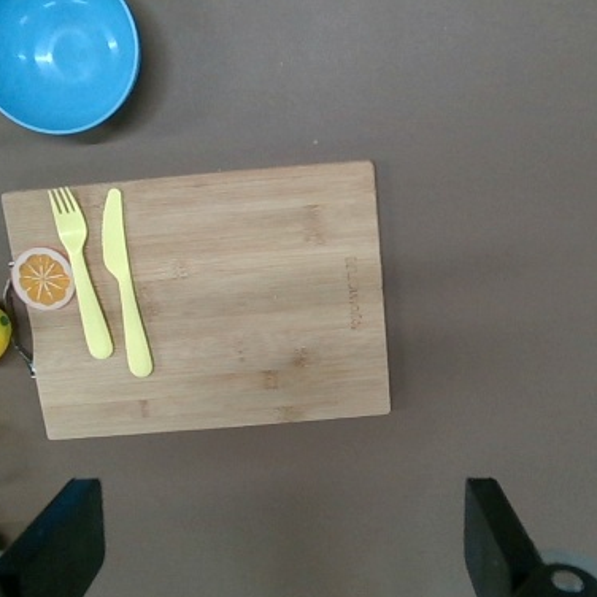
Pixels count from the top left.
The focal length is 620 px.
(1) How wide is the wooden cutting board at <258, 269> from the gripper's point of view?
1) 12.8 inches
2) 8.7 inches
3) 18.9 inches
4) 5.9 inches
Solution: 1
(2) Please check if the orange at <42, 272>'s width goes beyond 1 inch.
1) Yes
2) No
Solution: 1
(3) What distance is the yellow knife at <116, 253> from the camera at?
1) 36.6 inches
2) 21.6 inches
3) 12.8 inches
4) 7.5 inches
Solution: 2
